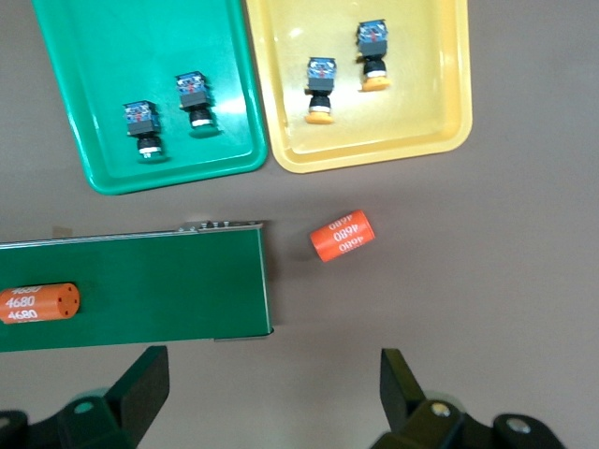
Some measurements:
depth of the yellow tray at (x=421, y=94) relative to the surface at (x=133, y=398), how much more
A: 0.17 metres
B: 1.71 metres
C: 0.37 metres
D: 0.79 metres
Answer: C
What is the true 3D distance from the green tray at (x=94, y=56) to the surface at (x=133, y=398)?
A: 0.31 metres
B: 0.51 metres
Answer: B
Work out which of the green tray at (x=94, y=56) and the surface at (x=421, y=419) is closer to the camera.
A: the surface at (x=421, y=419)
B: the green tray at (x=94, y=56)
Answer: A
For this image, is the surface at (x=557, y=90) less than 1 metre away from the camera?
A: Yes
B: No
Answer: A
In this picture, how far from the camera is the surface at (x=361, y=16)?
A: 0.85 metres
B: 0.14 metres
C: 0.47 metres
D: 0.25 metres
Answer: C
